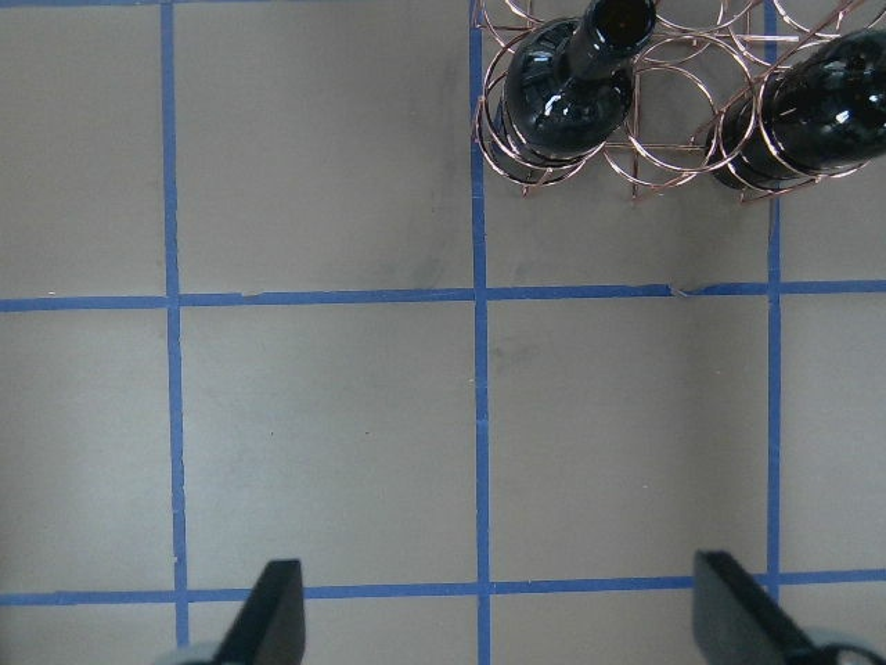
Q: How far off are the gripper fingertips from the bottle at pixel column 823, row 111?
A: 0.331 metres from the fingertips.
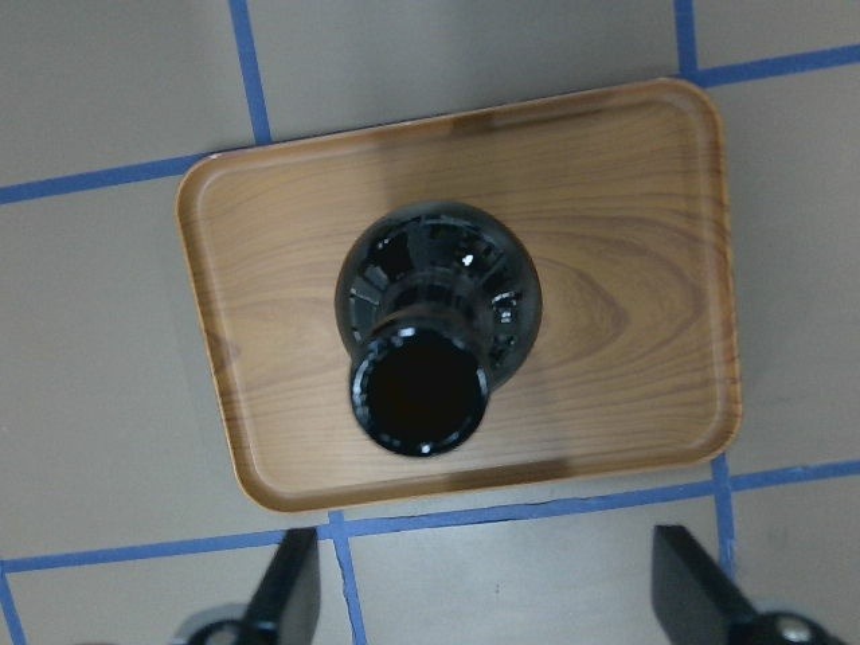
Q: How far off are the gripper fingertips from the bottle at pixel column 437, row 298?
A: 0.065 metres from the fingertips.
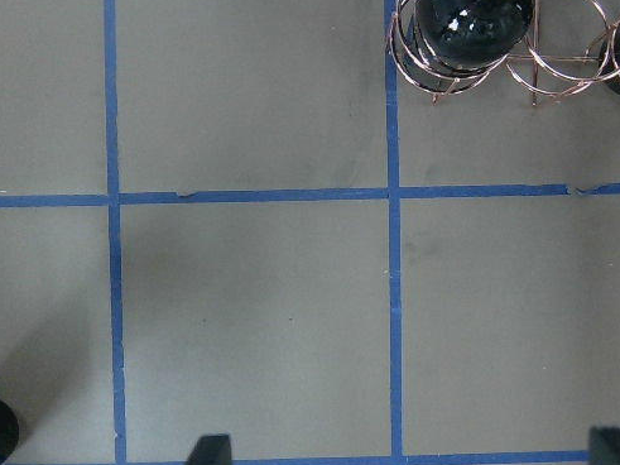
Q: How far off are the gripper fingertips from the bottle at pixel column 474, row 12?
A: 0.250 metres from the fingertips.
